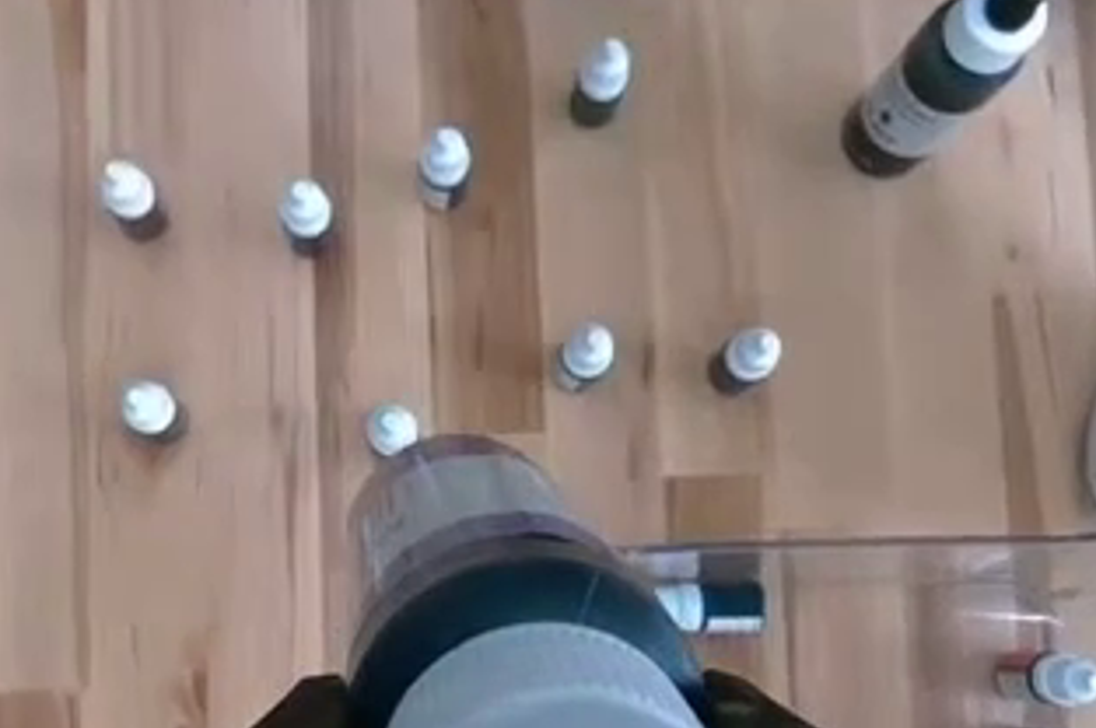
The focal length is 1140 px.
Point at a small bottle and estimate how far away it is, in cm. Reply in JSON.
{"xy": [982, 33], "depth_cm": 36.1}
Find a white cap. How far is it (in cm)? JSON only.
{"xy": [600, 75], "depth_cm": 41.9}
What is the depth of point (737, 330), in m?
0.45
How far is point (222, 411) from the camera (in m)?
0.44
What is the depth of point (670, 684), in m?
0.09
